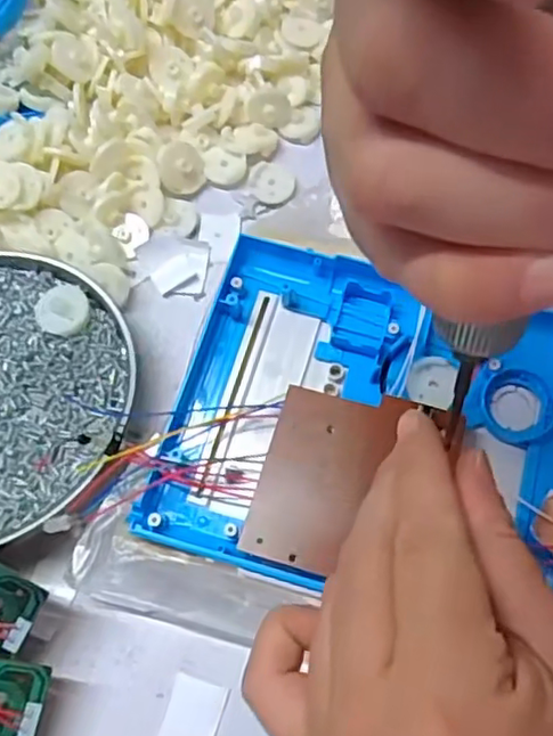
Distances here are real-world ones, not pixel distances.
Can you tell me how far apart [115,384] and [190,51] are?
0.19 m

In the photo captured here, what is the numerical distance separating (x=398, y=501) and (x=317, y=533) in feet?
0.26

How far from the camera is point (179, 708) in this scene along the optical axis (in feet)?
0.91

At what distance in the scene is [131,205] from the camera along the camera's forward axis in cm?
34.9

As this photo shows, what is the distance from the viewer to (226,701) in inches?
10.90

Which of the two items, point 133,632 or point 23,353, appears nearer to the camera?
point 133,632

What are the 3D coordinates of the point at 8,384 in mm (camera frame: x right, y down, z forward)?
(-119, 7, 316)

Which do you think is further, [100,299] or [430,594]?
[100,299]

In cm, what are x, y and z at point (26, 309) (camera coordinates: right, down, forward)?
(-11.3, -2.8, 32.1)

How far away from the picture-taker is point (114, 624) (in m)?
0.29

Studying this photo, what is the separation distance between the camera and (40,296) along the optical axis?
0.32 metres

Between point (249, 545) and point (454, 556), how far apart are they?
0.11m

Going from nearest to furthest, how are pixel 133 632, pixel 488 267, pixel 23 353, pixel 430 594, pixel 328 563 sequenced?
1. pixel 488 267
2. pixel 430 594
3. pixel 328 563
4. pixel 133 632
5. pixel 23 353

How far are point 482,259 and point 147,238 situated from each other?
25.8 cm

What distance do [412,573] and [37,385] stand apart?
0.21m

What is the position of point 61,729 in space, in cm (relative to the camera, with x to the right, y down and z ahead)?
(-8.2, 13.9, 27.6)

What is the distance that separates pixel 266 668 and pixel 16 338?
193 millimetres

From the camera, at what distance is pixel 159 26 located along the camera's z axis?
14.37 inches

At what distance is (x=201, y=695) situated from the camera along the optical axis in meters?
0.28

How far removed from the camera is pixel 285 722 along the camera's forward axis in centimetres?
19.2

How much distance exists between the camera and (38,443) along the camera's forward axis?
304mm

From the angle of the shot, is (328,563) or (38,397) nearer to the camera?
(328,563)

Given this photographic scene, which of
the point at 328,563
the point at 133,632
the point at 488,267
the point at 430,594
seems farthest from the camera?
the point at 133,632
